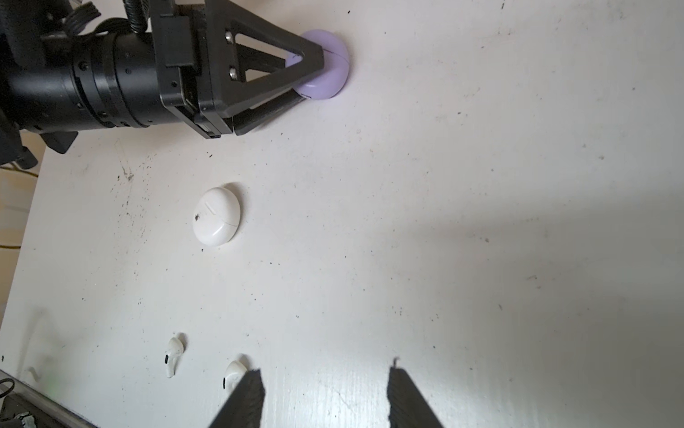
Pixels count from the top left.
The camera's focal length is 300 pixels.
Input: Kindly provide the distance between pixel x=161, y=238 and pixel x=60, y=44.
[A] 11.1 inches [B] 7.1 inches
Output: B
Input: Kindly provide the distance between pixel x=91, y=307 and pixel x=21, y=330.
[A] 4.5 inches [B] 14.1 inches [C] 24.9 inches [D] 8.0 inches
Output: D
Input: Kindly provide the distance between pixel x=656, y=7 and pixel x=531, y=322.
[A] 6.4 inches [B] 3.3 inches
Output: A
